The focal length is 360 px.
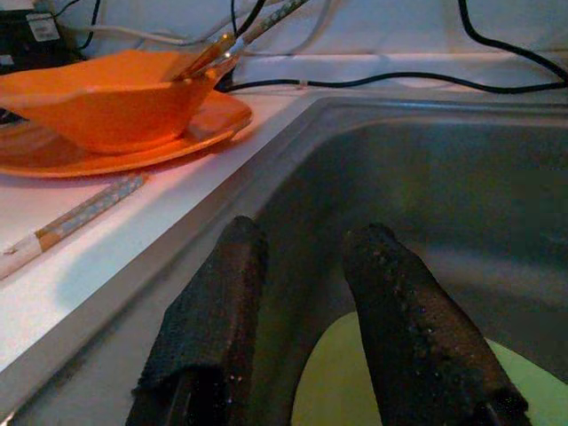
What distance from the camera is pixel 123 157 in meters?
0.284

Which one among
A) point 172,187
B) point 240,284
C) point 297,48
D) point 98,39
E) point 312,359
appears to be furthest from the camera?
point 98,39

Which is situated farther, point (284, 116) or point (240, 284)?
point (284, 116)

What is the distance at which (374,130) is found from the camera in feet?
1.130

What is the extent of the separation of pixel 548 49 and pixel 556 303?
254mm

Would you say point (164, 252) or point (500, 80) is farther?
point (500, 80)

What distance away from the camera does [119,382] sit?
4.73 inches

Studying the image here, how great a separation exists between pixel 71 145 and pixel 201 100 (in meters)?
0.123

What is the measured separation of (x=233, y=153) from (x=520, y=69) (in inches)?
12.15

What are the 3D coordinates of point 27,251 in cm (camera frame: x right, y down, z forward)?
(-13.6, 2.2, 19.0)

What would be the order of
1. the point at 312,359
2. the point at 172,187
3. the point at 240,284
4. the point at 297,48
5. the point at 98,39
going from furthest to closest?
the point at 98,39
the point at 297,48
the point at 312,359
the point at 172,187
the point at 240,284

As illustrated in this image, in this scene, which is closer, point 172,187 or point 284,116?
point 172,187

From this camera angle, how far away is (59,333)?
13.9 cm

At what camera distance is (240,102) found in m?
0.364

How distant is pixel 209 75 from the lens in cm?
26.1

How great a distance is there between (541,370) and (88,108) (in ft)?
1.315

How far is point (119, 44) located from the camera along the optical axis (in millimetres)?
538

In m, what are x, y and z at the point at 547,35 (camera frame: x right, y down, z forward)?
(0.259, -0.171, 0.346)

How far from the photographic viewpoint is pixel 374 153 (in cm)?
34.7

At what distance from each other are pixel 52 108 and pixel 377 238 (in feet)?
0.747

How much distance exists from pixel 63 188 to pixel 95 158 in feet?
0.138

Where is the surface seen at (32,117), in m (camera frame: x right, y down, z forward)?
(-0.167, -0.062, 0.238)

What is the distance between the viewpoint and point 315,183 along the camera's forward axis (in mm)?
298
